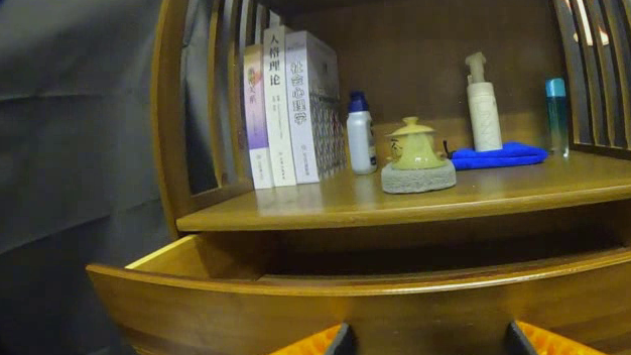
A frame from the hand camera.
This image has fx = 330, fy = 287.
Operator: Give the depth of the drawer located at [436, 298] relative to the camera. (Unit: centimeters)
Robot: 12.4
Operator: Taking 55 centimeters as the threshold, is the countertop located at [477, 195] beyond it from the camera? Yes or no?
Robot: No
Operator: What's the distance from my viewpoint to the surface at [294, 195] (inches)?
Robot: 15.3
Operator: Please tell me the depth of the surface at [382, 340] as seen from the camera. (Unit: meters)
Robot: 0.133
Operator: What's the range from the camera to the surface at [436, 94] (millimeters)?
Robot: 541
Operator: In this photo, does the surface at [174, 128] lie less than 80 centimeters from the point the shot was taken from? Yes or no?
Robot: Yes
